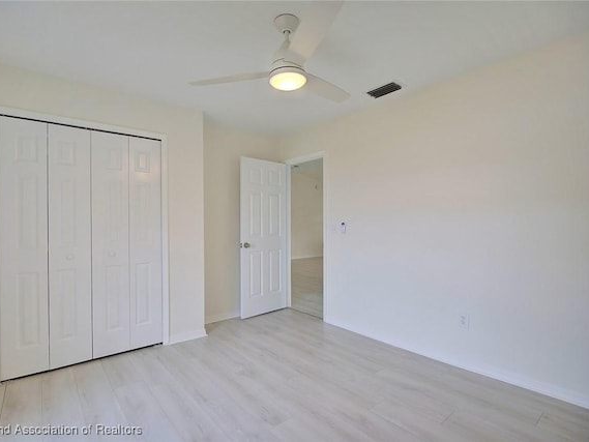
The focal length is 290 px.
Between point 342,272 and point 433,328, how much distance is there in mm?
1110

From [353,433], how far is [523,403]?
124 centimetres

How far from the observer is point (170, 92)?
2.73 meters

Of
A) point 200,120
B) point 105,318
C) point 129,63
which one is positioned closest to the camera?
point 129,63

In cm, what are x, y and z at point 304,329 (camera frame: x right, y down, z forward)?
(11, 125, 340)

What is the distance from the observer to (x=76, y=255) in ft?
8.20

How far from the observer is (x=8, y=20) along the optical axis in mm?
1723

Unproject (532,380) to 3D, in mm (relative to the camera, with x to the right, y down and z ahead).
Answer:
(1726, 1159, 2203)

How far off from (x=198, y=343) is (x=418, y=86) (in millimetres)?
3267

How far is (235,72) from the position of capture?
238cm

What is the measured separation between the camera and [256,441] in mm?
1654

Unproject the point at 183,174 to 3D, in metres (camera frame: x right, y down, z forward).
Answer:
(-1.18, -0.50, 3.09)

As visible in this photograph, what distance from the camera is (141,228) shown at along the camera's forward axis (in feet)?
9.31

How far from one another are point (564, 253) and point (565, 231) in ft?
0.49

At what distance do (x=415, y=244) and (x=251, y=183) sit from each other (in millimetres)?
2115

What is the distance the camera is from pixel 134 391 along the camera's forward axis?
83.2 inches

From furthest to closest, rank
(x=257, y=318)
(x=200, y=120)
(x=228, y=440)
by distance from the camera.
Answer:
(x=257, y=318) > (x=200, y=120) > (x=228, y=440)

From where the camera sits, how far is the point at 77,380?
2.25m

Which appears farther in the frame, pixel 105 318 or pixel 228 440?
pixel 105 318

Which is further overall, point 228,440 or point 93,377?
point 93,377

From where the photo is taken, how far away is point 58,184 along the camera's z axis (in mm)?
2411

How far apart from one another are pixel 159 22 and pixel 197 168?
5.19 ft

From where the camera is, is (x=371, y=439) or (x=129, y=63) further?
(x=129, y=63)
